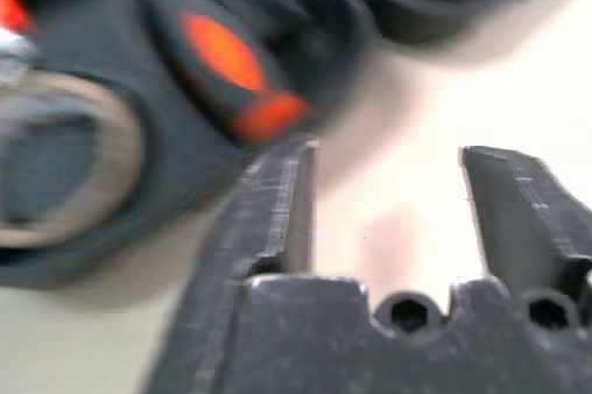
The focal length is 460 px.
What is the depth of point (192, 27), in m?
0.142
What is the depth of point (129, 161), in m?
0.123
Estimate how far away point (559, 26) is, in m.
0.191
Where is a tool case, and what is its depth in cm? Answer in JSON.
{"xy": [92, 37], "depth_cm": 13.6}
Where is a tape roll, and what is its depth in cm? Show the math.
Pixel: (49, 98)
Endpoints: (67, 75), (67, 238)
Apparent span = 238 - 75 = 163 px
Physical span ≈ 4.6 cm
Depth = focal length × physical span / apparent span = 460 × 4.6 / 163 = 13.0 cm
